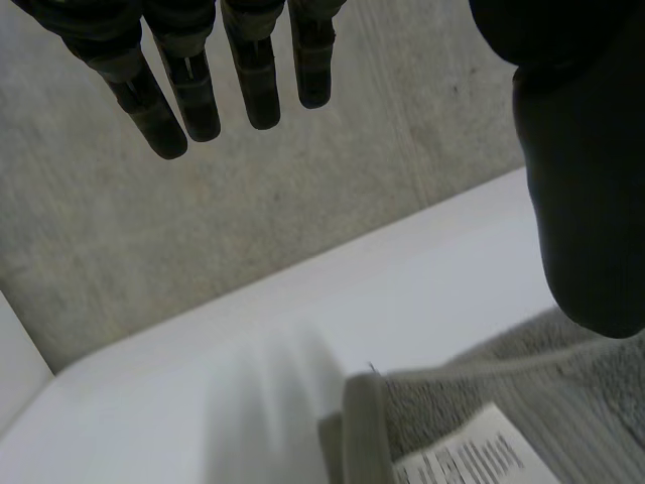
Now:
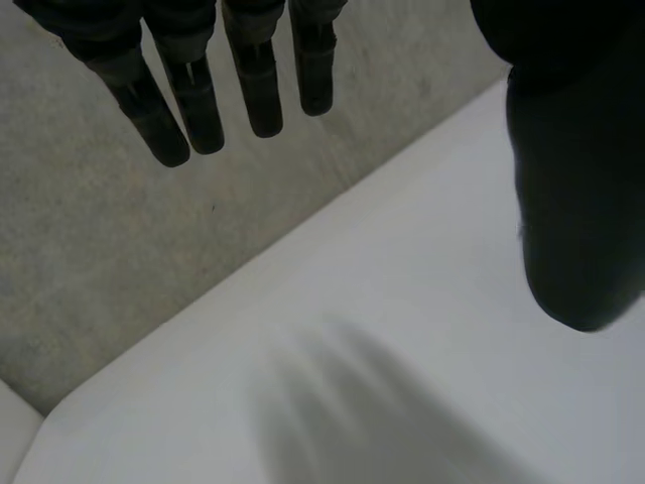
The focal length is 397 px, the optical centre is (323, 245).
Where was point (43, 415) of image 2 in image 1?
[53, 373]
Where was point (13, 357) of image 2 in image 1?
[41, 305]
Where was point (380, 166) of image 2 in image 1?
[462, 193]
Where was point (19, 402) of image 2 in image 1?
[34, 353]
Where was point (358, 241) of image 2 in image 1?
[433, 265]
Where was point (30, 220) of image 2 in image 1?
[92, 169]
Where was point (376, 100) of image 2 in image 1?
[473, 121]
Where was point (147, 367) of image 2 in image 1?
[168, 350]
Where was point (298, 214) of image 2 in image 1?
[363, 225]
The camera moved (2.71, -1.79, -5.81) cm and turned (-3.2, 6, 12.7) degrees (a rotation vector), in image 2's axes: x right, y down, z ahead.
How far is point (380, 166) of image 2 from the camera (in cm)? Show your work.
Match in image 1: (462, 193)
Lens distortion: small
Without the rotation = (462, 193) rotated by (3.2, -6, -12.7) degrees = (402, 148)
Parallax in x = 402 - 380 = 22 px
Pixels from centre = 402 - 323 = 79 px
Depth = (focal length · move right - pixels from centre · move ahead) / parallax = (397 · 2.71 - 79 · (-5.81)) / 22 = (1075.87 - (-458.99)) / 22 = 1534.86 / 22 = 69.8 cm
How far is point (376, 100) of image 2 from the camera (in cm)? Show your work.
Match in image 1: (473, 121)
Lens distortion: small
Without the rotation = (473, 121) rotated by (3.2, -6, -12.7) degrees = (397, 75)
Parallax in y = 75 - 100 = -25 px
Pixels from centre = 75 - 245 = -170 px
Depth = (focal length · move down - pixels from centre · move ahead) / parallax = (397 · (-1.79) - (-170) · (-5.81)) / (-25) = (-710.63 - 987.7) / (-25) = -1698.33 / (-25) = 67.9 cm
